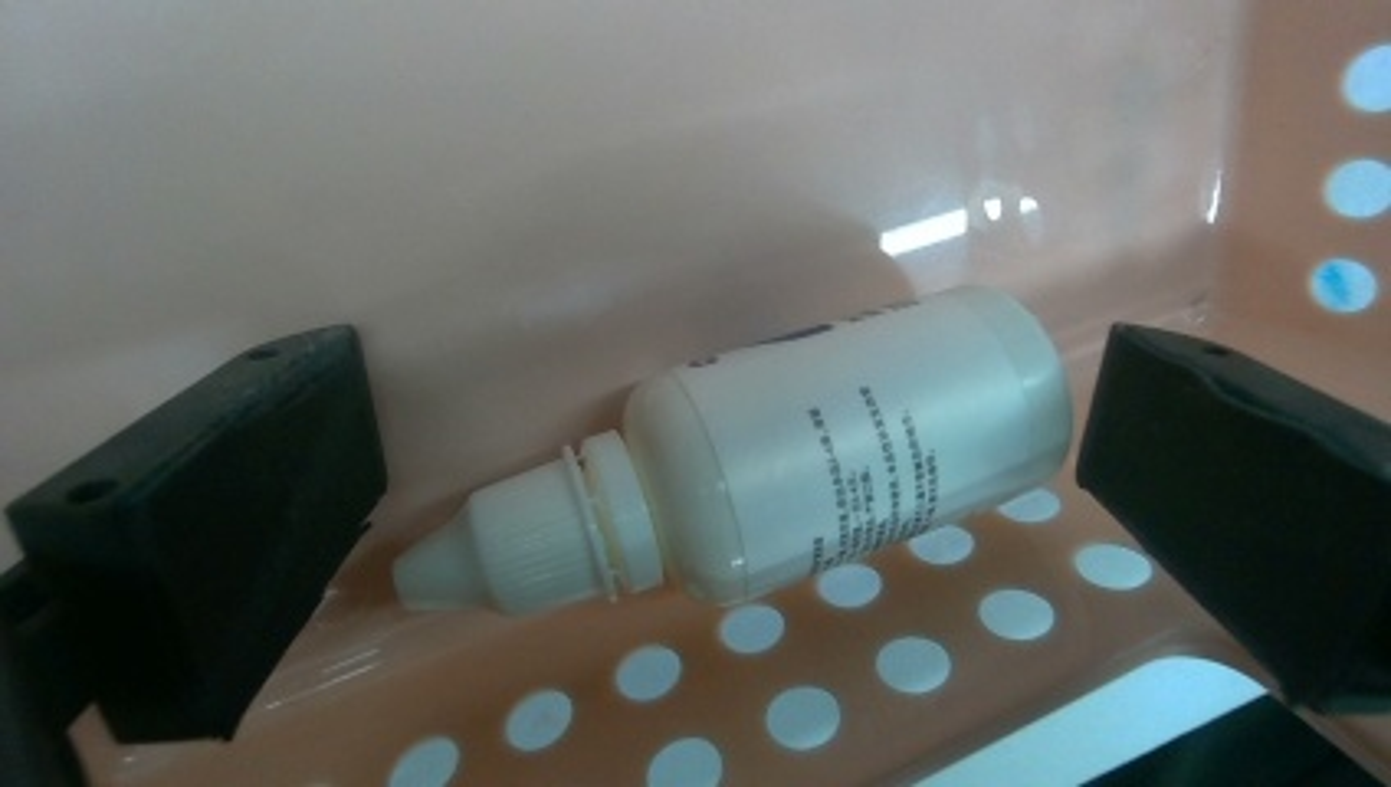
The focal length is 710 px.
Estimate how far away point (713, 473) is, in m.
0.081
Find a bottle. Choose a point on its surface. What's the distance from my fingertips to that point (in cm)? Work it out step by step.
Where the fingertips would meet: pixel (727, 363), depth: about 10.8 cm
Bottle: pixel (825, 441), depth: about 8.3 cm
Ahead = object depth - fingertip depth = 8.3 - 10.8 = -2.5 cm
Right of the fingertips: about 1.0 cm
Down from the fingertips: about 1.0 cm
Straight-line distance = sqrt(ahead^2 + right^2 + down^2) = sqrt((-2.5)^2 + 1.0^2 + 1.0^2) = 2.9 cm
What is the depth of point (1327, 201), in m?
0.108
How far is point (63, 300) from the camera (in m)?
0.078
